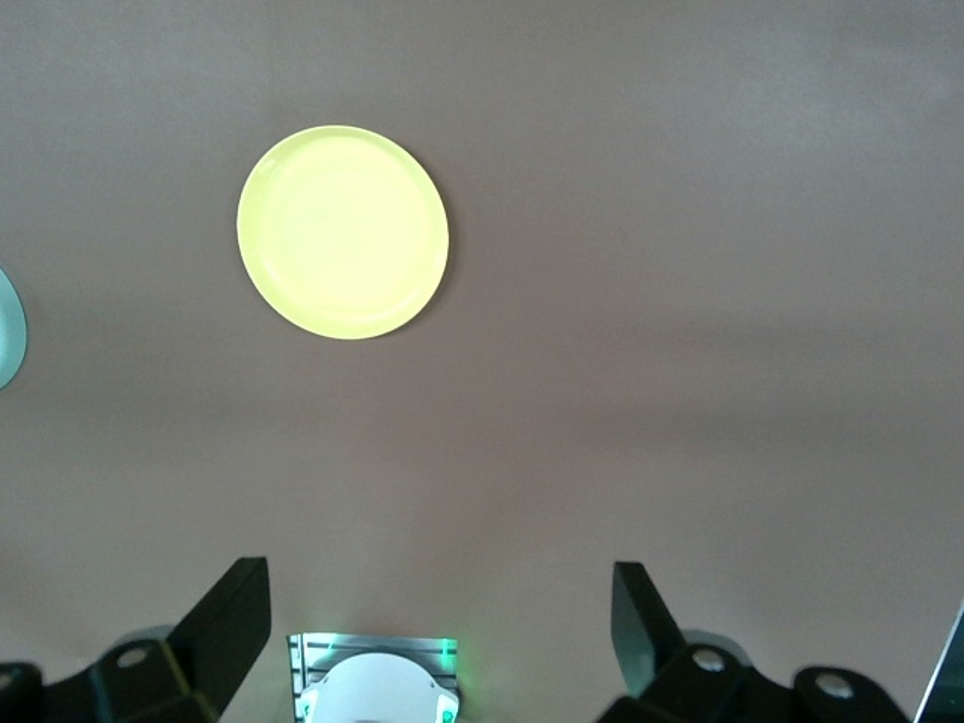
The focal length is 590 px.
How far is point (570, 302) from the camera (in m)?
0.549
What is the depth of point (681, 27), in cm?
47.5
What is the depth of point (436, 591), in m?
0.657
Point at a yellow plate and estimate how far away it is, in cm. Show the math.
Location: (342, 229)
Edge pixels: (342, 127), (342, 338)
Span in the image = 338 - 127 = 211 px
True span ≈ 18.6 cm
Distance = focal length · true span / span in the image = 590 · 18.6 / 211 = 52.0 cm
